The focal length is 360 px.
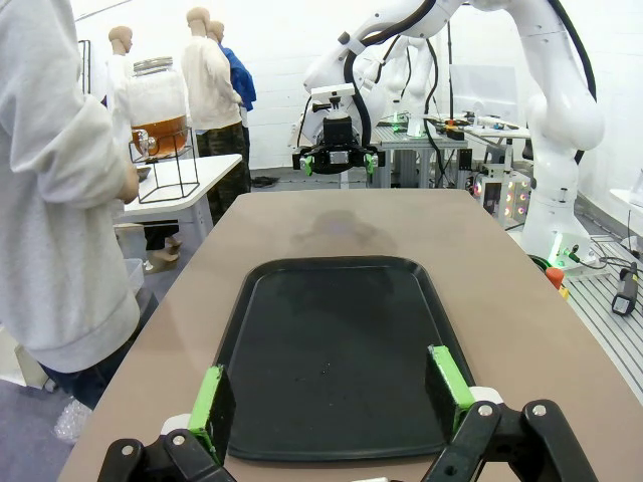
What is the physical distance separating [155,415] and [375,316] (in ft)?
0.932

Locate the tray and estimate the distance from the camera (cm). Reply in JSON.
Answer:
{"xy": [342, 290], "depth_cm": 50.6}

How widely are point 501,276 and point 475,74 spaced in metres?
2.201

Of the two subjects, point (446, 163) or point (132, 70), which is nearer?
point (132, 70)

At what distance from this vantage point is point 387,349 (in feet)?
1.305

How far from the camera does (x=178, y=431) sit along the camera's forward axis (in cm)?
8.8

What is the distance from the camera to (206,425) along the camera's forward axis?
97 mm

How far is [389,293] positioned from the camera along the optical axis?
0.495 meters

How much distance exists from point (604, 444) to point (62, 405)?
179.1 cm

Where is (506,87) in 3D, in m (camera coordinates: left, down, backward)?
(-1.120, -1.090, -1.921)

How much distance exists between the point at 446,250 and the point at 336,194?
36.2 cm

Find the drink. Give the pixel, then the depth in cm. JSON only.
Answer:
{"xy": [160, 136], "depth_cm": 81.4}

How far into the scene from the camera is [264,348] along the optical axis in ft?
1.332

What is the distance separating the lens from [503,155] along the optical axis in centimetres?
274.3

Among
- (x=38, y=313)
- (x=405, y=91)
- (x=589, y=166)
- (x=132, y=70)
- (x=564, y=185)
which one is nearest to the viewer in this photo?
(x=38, y=313)

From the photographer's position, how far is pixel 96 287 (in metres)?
0.454

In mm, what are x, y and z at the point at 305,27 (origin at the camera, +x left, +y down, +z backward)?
(241, -2418, -3229)

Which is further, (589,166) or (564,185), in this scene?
(589,166)

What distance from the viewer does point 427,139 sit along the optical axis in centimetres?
226.7
